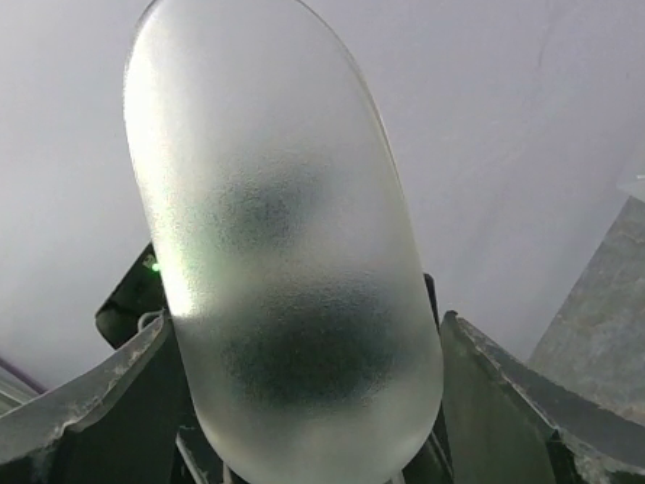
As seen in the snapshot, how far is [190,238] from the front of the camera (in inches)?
5.32

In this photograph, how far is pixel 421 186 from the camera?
76.1 cm

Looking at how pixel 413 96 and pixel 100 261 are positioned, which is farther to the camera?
pixel 100 261

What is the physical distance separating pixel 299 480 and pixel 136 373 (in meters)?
0.05

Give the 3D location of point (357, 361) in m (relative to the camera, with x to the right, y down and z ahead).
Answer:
(0.007, 0.025, 0.133)

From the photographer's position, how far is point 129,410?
0.10m

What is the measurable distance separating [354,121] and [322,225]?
24 mm

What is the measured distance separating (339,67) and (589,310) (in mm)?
557

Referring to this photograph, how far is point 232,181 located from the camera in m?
0.13

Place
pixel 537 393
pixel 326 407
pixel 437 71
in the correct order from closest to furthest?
1. pixel 537 393
2. pixel 326 407
3. pixel 437 71

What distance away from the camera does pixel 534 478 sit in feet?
0.27

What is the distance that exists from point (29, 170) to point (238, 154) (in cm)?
75.4

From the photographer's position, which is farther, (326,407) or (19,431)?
(326,407)

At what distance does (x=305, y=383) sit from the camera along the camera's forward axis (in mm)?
131

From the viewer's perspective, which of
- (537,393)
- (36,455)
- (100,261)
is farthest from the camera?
(100,261)

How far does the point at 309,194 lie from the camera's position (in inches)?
5.25

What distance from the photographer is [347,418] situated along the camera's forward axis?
0.13 metres

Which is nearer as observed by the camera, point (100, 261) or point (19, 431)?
point (19, 431)

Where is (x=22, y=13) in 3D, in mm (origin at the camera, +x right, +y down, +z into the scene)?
(-364, -276, 762)

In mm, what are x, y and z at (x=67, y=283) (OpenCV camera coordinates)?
(-334, 54, 816)

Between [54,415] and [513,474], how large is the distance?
0.07 metres

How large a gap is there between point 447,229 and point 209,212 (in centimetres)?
65.9

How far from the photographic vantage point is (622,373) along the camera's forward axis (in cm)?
50.2
